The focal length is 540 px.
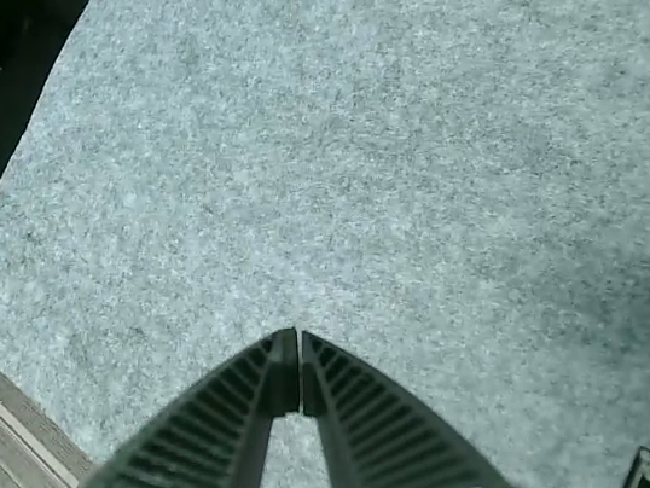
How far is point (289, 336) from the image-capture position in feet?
0.431

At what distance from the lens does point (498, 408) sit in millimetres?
240

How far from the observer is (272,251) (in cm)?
29.2

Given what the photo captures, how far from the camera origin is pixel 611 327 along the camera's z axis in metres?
0.229

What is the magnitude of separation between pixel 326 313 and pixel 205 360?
7.4 centimetres

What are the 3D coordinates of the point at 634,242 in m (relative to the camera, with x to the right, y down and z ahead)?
(0.132, -0.001, 0.232)

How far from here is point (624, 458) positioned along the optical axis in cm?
22.0

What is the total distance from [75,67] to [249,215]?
171 mm

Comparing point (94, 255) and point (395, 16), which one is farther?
point (94, 255)

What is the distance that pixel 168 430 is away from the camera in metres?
0.095

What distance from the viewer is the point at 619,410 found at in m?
0.224

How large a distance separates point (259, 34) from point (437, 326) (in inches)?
7.64

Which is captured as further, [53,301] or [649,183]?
[53,301]

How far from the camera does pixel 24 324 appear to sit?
1.125 ft

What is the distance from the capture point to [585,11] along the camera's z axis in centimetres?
25.5

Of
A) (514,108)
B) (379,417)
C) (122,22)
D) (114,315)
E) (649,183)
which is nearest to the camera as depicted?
(379,417)

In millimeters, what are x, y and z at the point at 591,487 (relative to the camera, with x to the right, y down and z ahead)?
(109, 100, 223)

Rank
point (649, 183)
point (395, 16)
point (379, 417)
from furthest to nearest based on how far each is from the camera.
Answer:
point (395, 16) > point (649, 183) > point (379, 417)

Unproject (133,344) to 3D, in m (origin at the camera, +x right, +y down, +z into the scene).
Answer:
(-0.110, 0.058, 0.313)

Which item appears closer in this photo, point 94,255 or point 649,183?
point 649,183

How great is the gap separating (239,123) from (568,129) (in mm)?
172

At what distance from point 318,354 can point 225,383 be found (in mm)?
22

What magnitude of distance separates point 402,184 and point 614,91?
102mm
